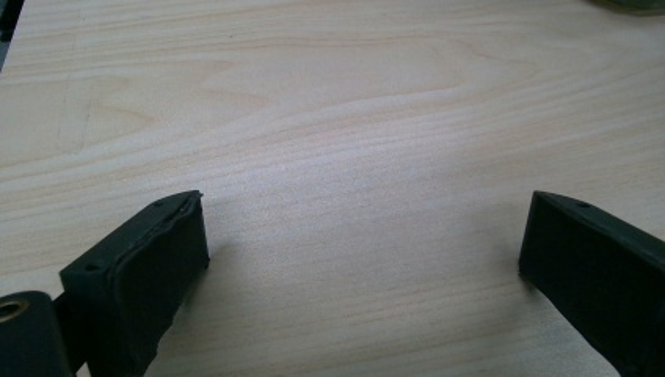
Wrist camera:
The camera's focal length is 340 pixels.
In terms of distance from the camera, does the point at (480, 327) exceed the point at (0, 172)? nope
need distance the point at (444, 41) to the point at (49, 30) approx 170 millimeters
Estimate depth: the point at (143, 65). It's roughly 137 millimeters from the lens.
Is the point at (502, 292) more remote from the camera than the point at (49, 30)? nope
